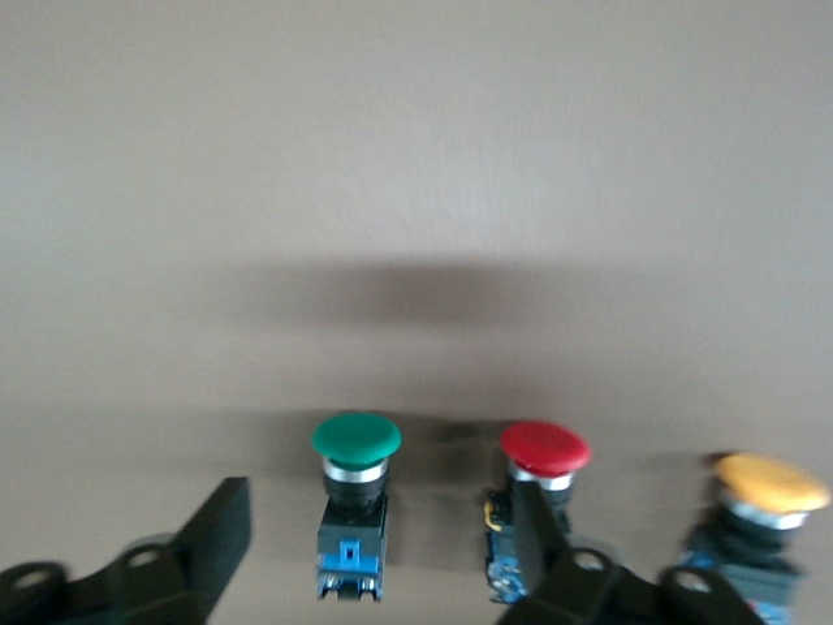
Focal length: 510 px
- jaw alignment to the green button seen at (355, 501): left: 1.7cm, then down: 2.9cm
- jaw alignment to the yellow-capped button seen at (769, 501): right: 16.4cm, then down: 2.8cm
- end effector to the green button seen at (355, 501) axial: 5.4cm
